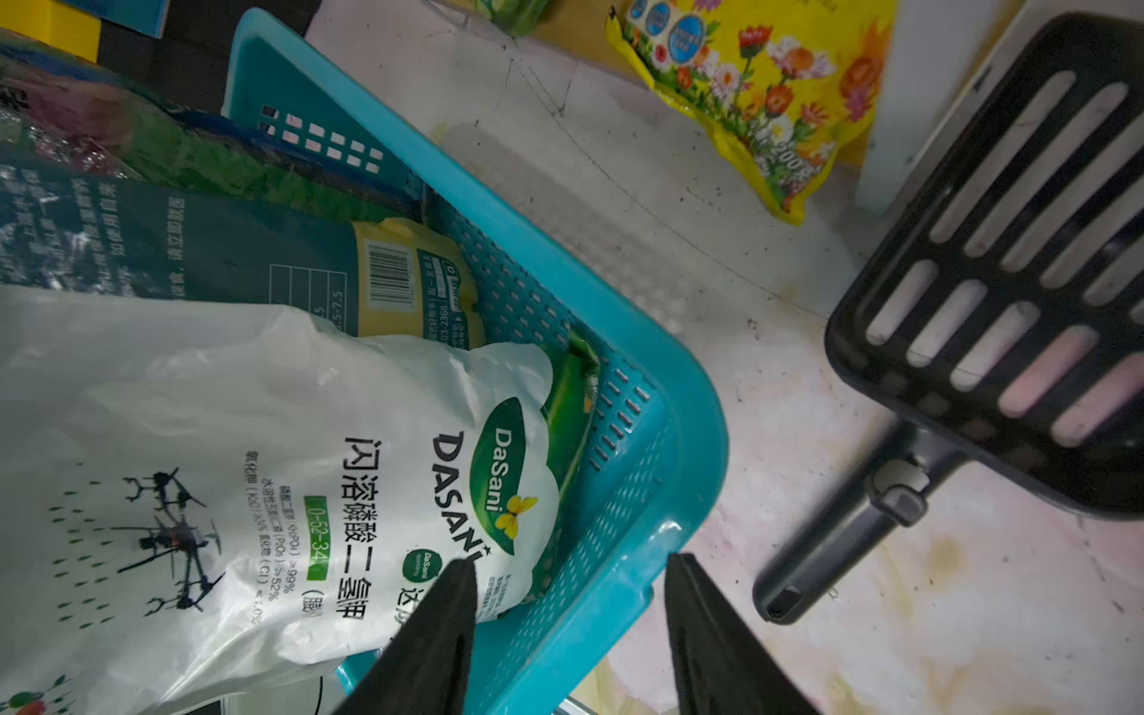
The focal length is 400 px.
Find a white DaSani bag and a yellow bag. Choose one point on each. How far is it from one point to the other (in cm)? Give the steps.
White DaSani bag: pixel (252, 470), depth: about 14.9 cm
Yellow bag: pixel (768, 68), depth: about 13.9 cm
Gap across the image: about 23.0 cm
Depth gap = 14.9 - 13.9 = 1.0 cm
Straight-line distance = sqrt(gap across the image^2 + depth gap^2) = sqrt(23.0^2 + 1.0^2) = 23.0 cm
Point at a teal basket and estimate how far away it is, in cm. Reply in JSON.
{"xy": [625, 547], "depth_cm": 12.0}
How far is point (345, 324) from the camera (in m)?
0.194
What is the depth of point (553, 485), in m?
0.201
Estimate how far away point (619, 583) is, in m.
0.122
